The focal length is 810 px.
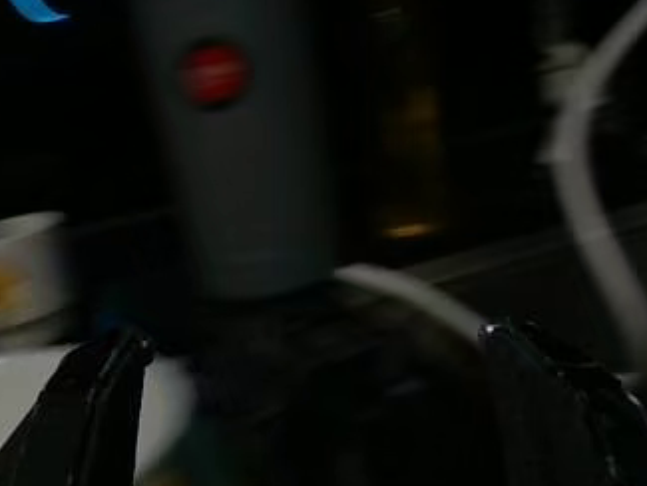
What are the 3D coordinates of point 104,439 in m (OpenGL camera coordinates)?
(-0.022, -0.020, -0.081)

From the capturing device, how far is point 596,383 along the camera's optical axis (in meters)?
0.088

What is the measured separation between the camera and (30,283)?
0.503 meters

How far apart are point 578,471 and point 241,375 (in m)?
0.324

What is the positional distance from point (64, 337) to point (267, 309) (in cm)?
13.7

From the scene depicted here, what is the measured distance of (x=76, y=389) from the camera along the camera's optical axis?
86mm

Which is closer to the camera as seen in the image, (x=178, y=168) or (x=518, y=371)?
(x=518, y=371)

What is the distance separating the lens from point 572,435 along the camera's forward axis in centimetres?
8.4

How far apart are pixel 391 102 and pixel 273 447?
33.9 cm

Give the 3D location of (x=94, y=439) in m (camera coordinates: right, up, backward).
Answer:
(-0.023, -0.019, -0.079)

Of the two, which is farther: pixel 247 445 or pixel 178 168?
pixel 178 168

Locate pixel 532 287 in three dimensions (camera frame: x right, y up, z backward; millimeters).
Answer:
(155, -33, -623)

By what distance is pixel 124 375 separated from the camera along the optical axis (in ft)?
0.301

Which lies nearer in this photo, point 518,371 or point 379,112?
point 518,371

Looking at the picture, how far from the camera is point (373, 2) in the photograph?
1.948ft

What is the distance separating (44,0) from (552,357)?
584 mm

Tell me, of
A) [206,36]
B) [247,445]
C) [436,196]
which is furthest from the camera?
[436,196]

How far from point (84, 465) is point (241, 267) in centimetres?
46.8

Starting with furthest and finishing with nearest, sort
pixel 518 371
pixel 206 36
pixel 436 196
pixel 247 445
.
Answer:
pixel 436 196 > pixel 206 36 > pixel 247 445 > pixel 518 371

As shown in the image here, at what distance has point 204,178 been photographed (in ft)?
1.730

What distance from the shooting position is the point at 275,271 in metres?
0.543

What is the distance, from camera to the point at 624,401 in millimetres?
85

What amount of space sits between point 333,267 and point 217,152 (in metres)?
0.120
